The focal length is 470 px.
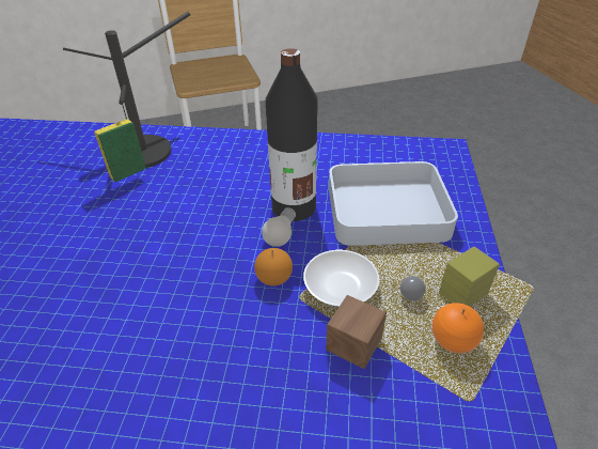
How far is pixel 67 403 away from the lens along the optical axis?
24.64 inches

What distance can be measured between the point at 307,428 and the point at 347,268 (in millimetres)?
281

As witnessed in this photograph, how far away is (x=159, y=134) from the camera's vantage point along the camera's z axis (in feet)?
3.781

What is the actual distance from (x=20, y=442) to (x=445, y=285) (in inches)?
24.80

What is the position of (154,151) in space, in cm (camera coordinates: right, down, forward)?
(-33.2, -16.8, 106.8)

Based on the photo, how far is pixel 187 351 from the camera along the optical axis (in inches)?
26.98

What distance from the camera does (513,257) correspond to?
2.103 m

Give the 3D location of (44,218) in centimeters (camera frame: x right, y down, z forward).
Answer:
(-50.2, -1.2, 91.5)

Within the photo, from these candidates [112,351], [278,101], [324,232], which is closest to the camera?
[112,351]

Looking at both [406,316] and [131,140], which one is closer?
[406,316]

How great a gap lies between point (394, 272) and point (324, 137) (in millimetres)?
455

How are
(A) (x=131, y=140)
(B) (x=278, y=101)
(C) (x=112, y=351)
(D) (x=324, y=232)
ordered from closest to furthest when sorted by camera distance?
(C) (x=112, y=351), (B) (x=278, y=101), (D) (x=324, y=232), (A) (x=131, y=140)

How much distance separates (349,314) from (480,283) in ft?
0.696

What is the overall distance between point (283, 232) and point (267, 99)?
22.5 centimetres

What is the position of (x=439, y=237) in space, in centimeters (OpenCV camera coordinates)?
(25.4, 2.4, 84.4)

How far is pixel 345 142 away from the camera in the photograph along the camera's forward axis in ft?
3.649

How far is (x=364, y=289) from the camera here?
2.497 ft

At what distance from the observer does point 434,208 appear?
91.8 cm

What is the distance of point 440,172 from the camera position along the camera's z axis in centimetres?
101.6

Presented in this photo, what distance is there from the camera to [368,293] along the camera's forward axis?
0.743 meters

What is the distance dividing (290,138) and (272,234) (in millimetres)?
168

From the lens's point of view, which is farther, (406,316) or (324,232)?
(324,232)

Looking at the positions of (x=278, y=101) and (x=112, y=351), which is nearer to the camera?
(x=112, y=351)
